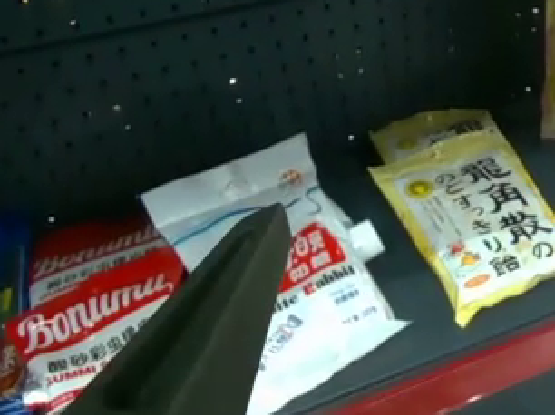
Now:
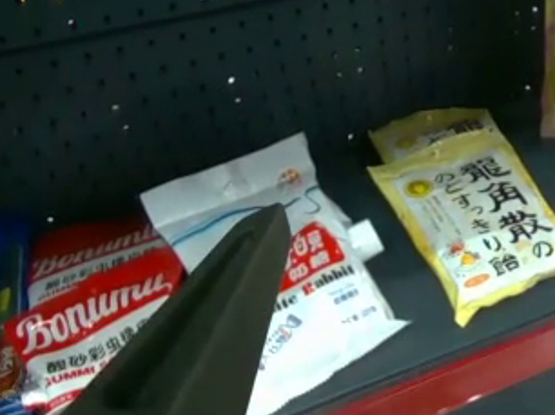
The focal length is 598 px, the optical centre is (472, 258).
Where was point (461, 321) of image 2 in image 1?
[462, 322]
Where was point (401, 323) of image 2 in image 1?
[402, 323]
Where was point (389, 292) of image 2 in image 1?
[389, 292]
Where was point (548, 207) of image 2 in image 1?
[548, 208]
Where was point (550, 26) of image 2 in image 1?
[550, 27]
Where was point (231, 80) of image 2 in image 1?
[232, 81]
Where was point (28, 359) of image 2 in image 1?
[29, 359]
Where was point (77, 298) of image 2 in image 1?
[78, 297]
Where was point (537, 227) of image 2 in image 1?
[538, 228]
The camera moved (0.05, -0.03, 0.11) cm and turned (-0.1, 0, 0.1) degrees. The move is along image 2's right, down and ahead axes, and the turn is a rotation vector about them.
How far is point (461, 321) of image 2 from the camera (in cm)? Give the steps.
Match in image 1: (462, 322)
Lens distortion: small
With the camera's turn undone = (462, 322) rotated by (0.1, 0, -0.1) degrees = (462, 321)
Disparity in x = 462 − 461 = 1 px, too small to triangulate
Depth by eye ≈ 48.4 cm
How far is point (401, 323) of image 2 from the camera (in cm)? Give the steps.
Match in image 1: (402, 323)
Lens distortion: small
With the camera's turn undone = (402, 323) rotated by (0.1, 0, -0.1) degrees = (402, 322)
Disparity in x = 402 − 401 = 1 px, too small to triangulate
Depth by eye ≈ 47.8 cm
